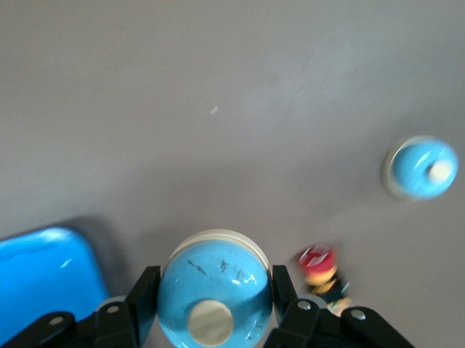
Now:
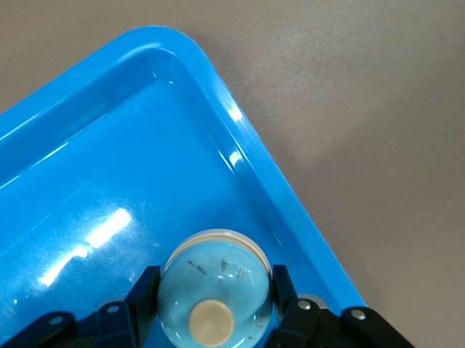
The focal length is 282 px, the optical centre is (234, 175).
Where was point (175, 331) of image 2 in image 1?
moved
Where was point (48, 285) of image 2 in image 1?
out of view
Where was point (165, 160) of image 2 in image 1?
[56, 291]
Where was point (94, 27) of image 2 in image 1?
[32, 199]
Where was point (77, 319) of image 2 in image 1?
on the gripper
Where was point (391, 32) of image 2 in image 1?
hidden
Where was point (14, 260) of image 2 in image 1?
out of view
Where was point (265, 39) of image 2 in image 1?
[137, 238]
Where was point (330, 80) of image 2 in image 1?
hidden
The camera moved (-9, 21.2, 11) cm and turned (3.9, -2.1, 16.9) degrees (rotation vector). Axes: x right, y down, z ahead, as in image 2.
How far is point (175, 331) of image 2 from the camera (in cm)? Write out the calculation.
Match in image 1: it moved, so can't triangulate
Depth by eye ≈ 12.7 cm
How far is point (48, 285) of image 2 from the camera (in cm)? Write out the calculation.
Match in image 1: out of view, so can't triangulate
Depth by eye ≈ 20.0 cm
